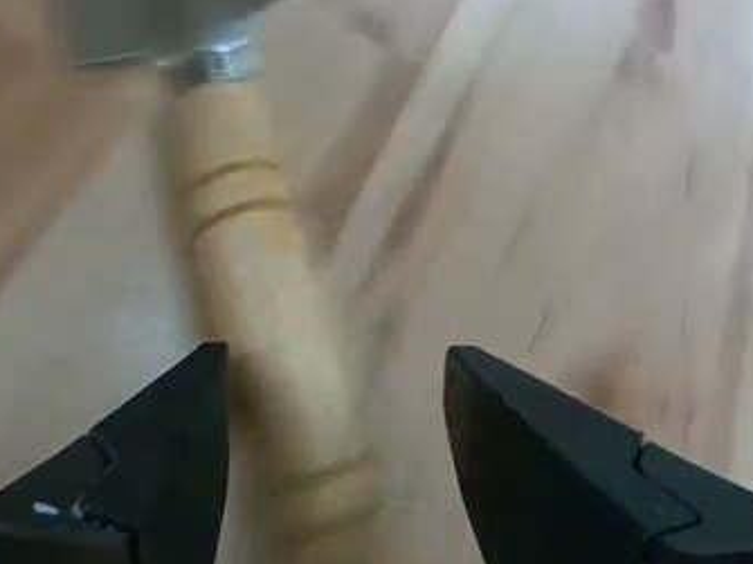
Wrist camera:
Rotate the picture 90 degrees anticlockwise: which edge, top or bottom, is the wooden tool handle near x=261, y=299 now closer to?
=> bottom
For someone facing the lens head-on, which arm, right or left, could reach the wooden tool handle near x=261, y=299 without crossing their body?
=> right
